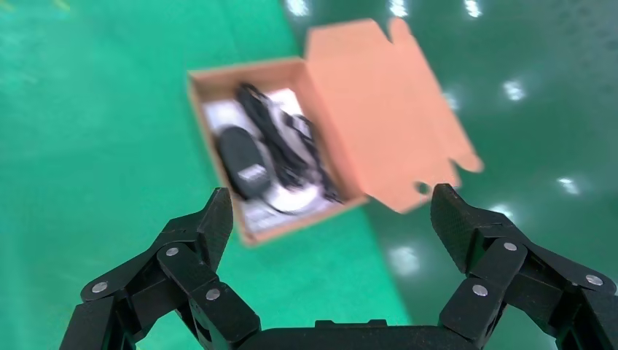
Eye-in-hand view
### Please tell me the depth of the surface at (x=573, y=165) as seen from the camera.
Approximately 63.1 centimetres.

### Which is the closer of the two, the surface at (x=388, y=142) or the surface at (x=475, y=223)?
The surface at (x=475, y=223) is the nearer one.

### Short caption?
Open box of black electronics on green

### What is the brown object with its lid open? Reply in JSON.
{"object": "cardboard box"}

### Please tell me the depth of the mouse at (x=244, y=165) as seen from the camera.
Close to 44.0 centimetres.

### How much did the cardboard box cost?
The photo can't tell me what the box cost.

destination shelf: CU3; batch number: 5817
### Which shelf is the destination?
The destination shelf is CU3.

